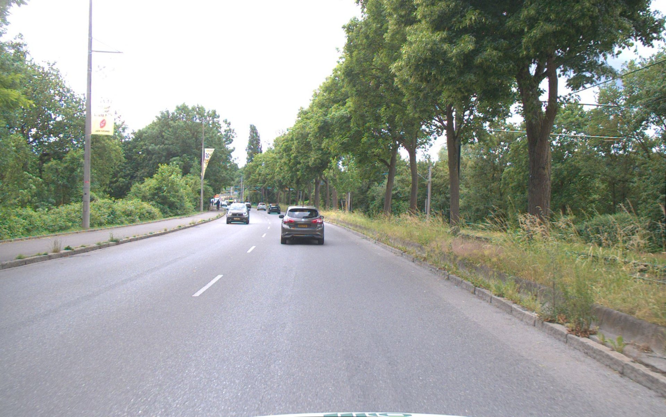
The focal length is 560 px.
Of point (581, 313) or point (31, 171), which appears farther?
point (31, 171)

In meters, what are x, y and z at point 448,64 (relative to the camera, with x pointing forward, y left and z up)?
(10.55, -2.07, 2.52)

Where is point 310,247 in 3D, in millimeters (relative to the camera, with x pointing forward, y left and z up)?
(21053, 1065, -1505)

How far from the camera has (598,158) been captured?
4497 cm

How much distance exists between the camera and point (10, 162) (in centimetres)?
3176

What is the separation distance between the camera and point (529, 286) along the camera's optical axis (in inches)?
350

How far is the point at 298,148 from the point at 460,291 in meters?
56.0

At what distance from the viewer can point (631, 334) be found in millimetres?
6159

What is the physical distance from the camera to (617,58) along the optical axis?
10.6 metres

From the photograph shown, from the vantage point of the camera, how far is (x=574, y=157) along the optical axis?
42175mm

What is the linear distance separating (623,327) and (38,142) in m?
61.1

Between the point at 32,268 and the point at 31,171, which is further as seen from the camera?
the point at 31,171

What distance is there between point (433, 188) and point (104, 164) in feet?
129

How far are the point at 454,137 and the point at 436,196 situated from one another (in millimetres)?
45237

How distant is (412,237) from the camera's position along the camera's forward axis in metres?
19.8

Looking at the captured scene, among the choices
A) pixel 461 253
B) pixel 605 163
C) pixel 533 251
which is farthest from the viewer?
pixel 605 163

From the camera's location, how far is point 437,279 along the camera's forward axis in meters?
12.4

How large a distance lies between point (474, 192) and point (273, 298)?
163ft

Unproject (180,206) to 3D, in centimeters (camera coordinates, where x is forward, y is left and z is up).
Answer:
(5149, 1451, -10)

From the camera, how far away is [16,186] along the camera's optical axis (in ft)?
161

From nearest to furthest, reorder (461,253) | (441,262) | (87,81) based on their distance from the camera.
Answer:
(461,253) < (441,262) < (87,81)

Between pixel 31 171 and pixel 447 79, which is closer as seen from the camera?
pixel 447 79

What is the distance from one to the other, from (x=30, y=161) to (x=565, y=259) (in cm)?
5031
